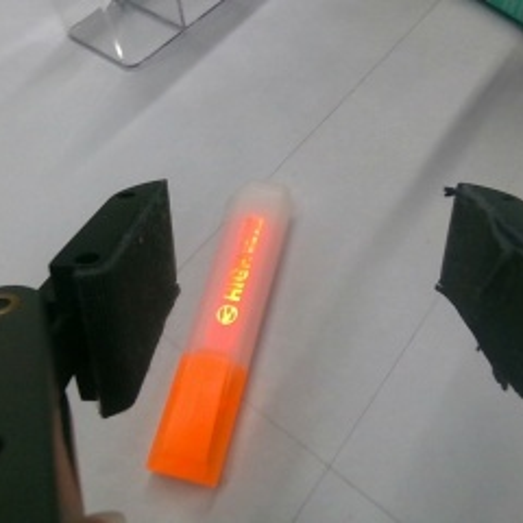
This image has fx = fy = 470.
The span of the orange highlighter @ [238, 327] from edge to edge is 23 millimetres.
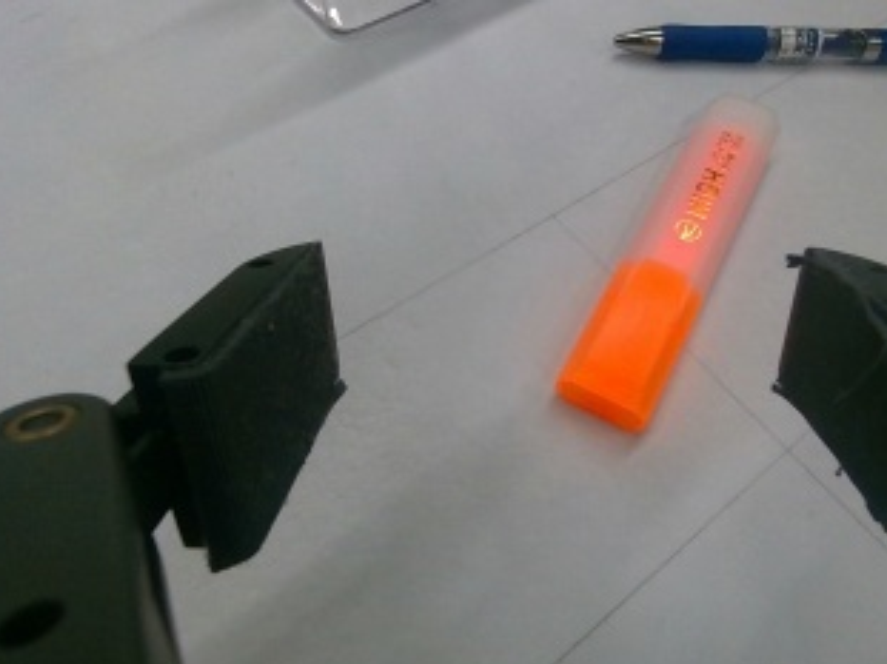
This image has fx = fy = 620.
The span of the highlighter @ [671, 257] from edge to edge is 23 millimetres.
